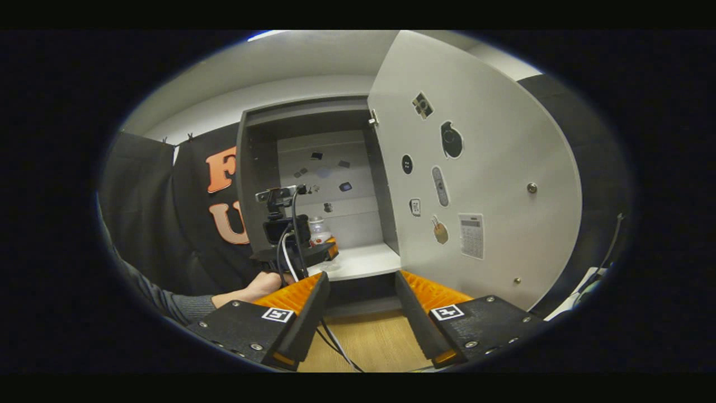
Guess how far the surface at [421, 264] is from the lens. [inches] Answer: Around 13.2 inches.
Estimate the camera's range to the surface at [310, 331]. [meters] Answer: The camera is 0.074 meters from the surface at [310, 331].
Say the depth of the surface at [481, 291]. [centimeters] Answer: Around 14.8 centimeters.
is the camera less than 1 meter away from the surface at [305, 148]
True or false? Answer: true
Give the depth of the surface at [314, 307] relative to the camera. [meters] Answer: 0.094 meters, roughly.
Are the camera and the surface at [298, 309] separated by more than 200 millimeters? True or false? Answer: false
